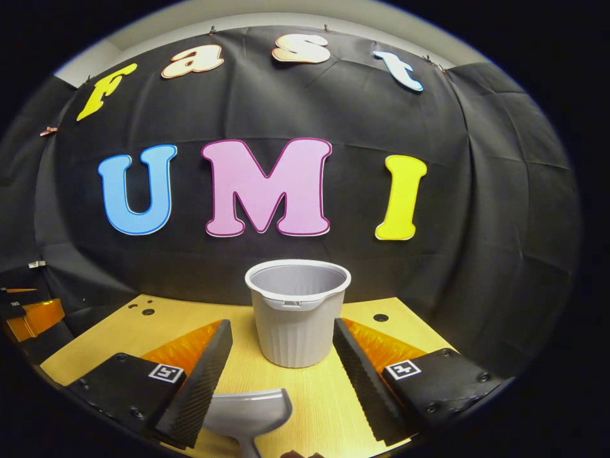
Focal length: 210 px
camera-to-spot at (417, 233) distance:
66.8 centimetres
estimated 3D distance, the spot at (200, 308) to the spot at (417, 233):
83.7 centimetres
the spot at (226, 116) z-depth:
50.0 centimetres
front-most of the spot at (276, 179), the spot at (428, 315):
the spot at (276, 179)
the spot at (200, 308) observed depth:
59.8 centimetres
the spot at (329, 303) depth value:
33.2 centimetres
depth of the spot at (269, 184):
55.9 centimetres
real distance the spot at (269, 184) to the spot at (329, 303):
39.6 centimetres
